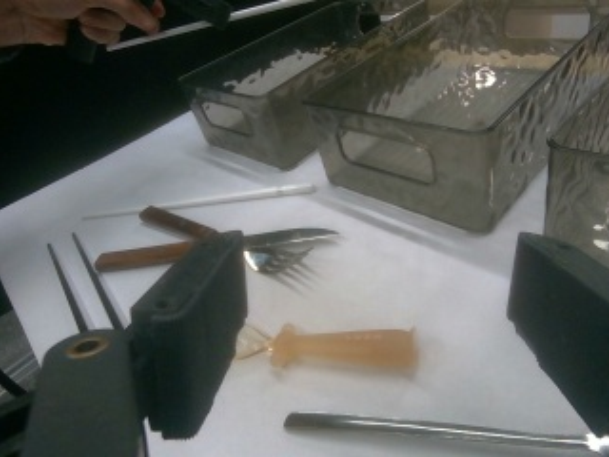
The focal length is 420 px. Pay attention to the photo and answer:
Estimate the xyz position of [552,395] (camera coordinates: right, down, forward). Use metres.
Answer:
(0.112, 0.075, 0.176)

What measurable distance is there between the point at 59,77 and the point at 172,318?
1222mm

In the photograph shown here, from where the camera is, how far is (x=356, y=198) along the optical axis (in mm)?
330

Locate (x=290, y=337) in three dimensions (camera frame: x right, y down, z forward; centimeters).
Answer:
(-0.7, 6.1, 23.3)

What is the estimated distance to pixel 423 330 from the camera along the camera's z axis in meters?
0.222

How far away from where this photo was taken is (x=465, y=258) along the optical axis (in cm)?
25.1

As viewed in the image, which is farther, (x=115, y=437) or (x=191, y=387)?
(x=191, y=387)

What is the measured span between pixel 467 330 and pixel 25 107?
1213 millimetres

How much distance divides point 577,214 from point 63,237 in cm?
42.8

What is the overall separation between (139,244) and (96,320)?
8.0 centimetres

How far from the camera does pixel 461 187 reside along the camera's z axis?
24.6 centimetres

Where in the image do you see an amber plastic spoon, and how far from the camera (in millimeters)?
(341,349), 217 millimeters

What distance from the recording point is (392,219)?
29.9 centimetres

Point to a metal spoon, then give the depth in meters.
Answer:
(432,431), 0.176 meters

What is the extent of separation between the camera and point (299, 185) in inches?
14.35

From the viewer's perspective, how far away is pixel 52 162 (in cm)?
115.3

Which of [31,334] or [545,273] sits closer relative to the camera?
[545,273]

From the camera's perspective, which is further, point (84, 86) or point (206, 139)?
point (84, 86)

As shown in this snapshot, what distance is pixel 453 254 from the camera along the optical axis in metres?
0.256
